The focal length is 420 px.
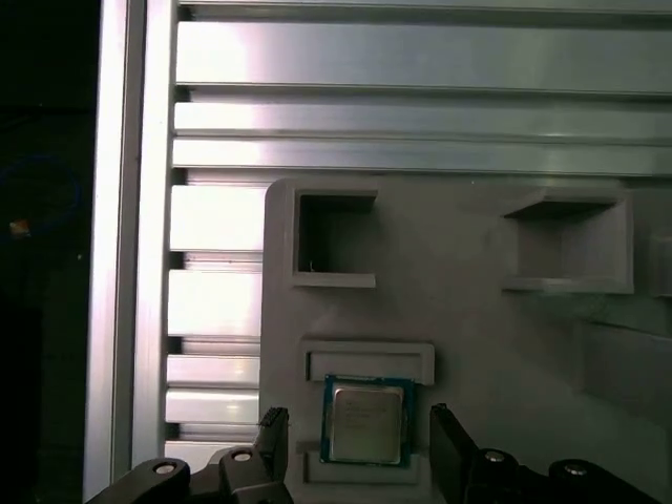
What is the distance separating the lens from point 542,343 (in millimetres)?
186

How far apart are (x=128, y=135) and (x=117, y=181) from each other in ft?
0.075

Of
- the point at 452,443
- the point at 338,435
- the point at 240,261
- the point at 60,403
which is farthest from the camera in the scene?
the point at 60,403

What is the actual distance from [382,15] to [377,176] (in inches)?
3.13

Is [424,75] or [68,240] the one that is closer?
[424,75]

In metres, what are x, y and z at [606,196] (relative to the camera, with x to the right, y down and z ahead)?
(0.098, -0.022, 0.150)

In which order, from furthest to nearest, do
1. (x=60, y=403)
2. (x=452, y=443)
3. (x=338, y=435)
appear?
(x=60, y=403), (x=338, y=435), (x=452, y=443)

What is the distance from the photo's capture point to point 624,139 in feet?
0.647

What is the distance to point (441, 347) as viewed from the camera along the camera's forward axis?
7.33 inches

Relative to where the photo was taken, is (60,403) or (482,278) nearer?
(482,278)

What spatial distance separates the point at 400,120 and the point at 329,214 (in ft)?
0.190

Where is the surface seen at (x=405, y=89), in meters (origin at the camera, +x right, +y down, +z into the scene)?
(0.033, -0.080, 0.198)

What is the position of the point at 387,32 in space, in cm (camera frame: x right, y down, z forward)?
(2.5, -10.8, 19.9)

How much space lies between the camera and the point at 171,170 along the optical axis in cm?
19.8

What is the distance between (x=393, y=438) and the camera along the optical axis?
0.171m

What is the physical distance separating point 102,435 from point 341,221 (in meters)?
0.149

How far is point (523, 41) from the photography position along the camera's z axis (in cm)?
19.8

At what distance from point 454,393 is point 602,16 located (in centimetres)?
19.4

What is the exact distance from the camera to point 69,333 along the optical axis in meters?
1.037

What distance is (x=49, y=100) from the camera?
106.4cm

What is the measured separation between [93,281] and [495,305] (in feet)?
0.610

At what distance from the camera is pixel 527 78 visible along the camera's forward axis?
19.8 cm

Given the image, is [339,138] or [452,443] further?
[339,138]
